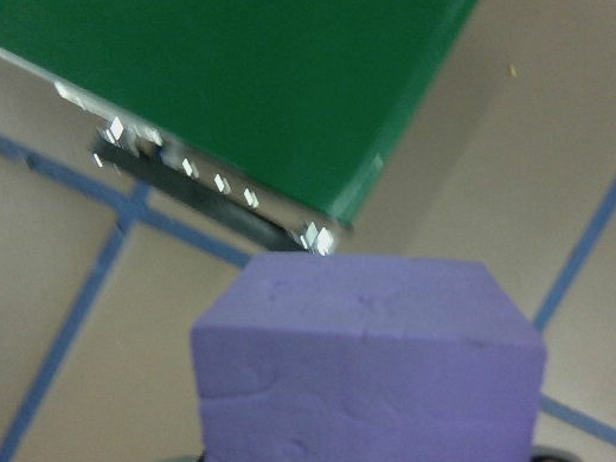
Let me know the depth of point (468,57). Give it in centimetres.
29.3 cm
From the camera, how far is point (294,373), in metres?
0.096 m
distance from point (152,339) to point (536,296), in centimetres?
22.3 cm
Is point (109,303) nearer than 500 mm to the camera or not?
Yes
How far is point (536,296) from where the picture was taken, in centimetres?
32.1 cm
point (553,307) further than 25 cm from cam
Yes
